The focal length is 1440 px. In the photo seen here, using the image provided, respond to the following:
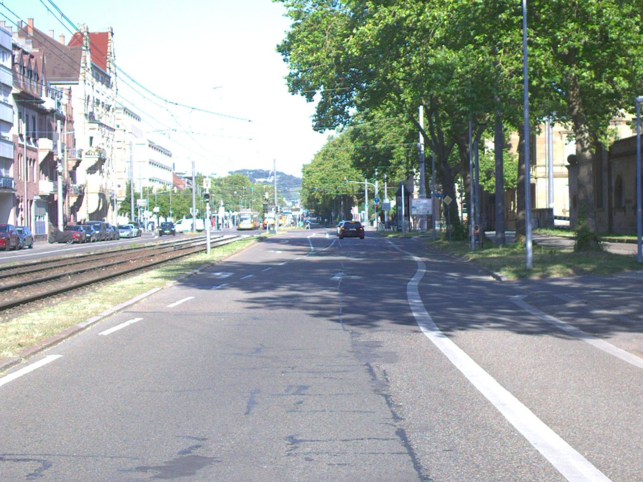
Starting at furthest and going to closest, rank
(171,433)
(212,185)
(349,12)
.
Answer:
(349,12) > (212,185) > (171,433)

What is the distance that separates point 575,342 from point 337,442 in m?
9.16

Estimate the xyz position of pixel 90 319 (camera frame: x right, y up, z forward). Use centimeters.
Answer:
(-335, -113, 2094)

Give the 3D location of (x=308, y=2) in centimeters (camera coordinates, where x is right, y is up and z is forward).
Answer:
(-62, 1181, 7151)

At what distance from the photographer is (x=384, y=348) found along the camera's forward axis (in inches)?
686

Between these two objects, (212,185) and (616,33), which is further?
(212,185)

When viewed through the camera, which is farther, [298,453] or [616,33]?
[616,33]

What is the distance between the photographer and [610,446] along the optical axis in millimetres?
9947

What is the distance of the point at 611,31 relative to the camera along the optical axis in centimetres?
4235

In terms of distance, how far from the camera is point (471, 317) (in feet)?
76.0

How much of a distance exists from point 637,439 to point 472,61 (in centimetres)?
3209

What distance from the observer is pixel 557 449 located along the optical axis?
9708 millimetres

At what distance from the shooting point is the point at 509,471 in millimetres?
8777

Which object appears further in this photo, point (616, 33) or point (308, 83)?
point (308, 83)

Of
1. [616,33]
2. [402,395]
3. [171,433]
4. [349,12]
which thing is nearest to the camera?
[171,433]

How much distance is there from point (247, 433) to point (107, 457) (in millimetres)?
1592

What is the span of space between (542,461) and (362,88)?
68709 mm

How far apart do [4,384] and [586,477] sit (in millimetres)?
6394

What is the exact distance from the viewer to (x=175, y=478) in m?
8.60

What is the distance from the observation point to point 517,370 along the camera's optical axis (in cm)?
1501

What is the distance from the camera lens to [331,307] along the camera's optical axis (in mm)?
25255

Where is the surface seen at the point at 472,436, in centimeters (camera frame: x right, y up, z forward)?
(106, -138, 1016)

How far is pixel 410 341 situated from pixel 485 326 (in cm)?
263
